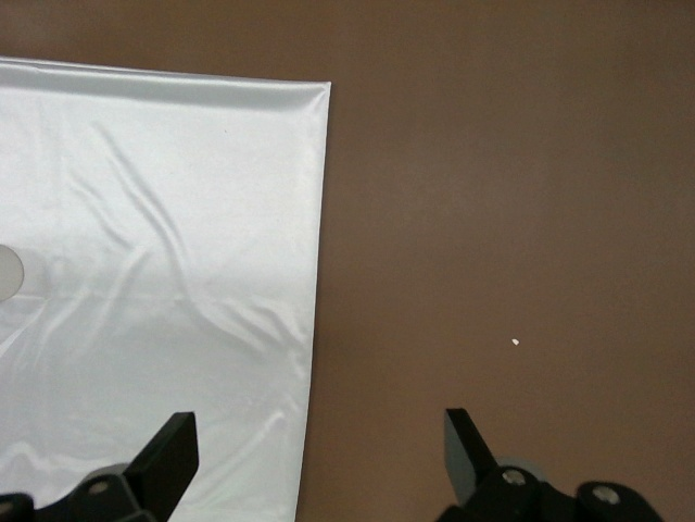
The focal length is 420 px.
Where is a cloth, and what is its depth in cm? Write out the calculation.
Position in the image: (152, 283)
Edge pixels: (22, 285), (315, 305)
Size in pixels = sqrt((315 - 22)^2 + (305 - 285)^2) = 294 px
True size: about 45.5 cm
Depth = focal length * true size / size in pixels = 420 * 45.5 / 294 = 65.0 cm
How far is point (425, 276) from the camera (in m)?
0.62
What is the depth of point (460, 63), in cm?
59.7
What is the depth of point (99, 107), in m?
0.62
